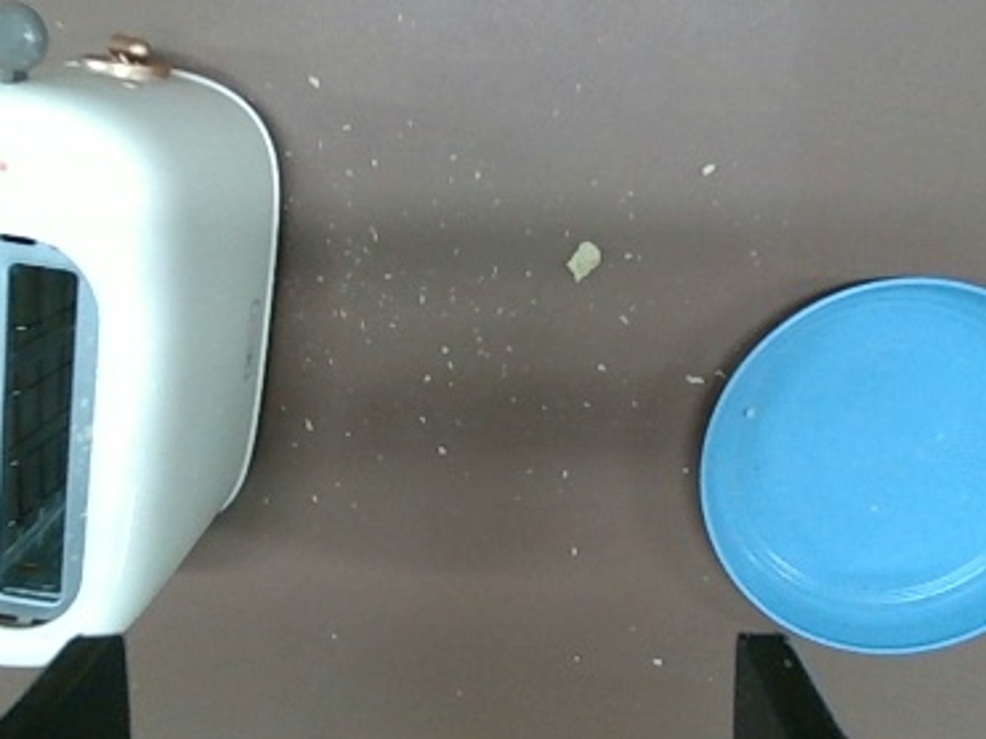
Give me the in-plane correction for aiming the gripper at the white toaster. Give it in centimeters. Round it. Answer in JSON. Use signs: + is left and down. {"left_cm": 16, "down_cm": -3}
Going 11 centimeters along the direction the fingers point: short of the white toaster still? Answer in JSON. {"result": true}
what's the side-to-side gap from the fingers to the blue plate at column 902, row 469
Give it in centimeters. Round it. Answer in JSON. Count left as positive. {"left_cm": -21}
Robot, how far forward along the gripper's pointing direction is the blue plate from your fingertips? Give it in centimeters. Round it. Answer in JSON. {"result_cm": 36}
